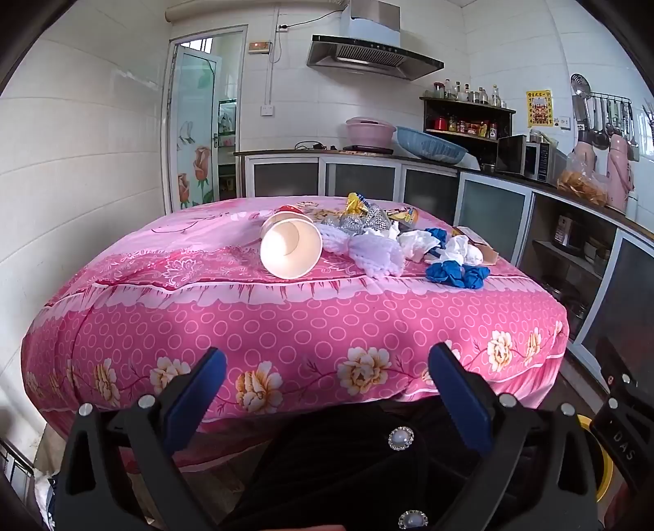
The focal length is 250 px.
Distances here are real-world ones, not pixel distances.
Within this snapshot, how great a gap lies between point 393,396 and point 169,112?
2352 millimetres

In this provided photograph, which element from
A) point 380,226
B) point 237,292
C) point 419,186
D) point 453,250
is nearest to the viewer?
point 237,292

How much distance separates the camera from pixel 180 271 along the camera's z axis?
0.301 metres

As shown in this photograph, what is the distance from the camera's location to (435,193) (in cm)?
150.6

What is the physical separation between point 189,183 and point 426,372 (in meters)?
2.383

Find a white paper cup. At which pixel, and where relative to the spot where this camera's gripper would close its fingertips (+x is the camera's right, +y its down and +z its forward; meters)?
(291,249), offset (-0.042, -0.070, 0.170)

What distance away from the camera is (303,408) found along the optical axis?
19.8cm

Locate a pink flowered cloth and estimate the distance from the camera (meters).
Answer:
(285, 322), 0.220 meters

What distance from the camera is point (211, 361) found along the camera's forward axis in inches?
3.67

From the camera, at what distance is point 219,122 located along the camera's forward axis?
2.055 meters

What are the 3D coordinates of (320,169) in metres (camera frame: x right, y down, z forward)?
(-0.036, -0.607, 1.309)

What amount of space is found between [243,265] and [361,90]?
1978mm

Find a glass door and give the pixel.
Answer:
(196, 130)

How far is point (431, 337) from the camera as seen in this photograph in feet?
0.715

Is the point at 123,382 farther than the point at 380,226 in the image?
No

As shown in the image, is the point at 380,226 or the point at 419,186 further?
the point at 419,186

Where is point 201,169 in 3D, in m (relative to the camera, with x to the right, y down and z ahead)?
(-1.204, -1.048, 2.036)

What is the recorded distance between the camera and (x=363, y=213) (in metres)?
0.486

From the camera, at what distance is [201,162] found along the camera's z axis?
78.90 inches

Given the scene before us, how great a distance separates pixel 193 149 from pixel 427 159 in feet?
6.474
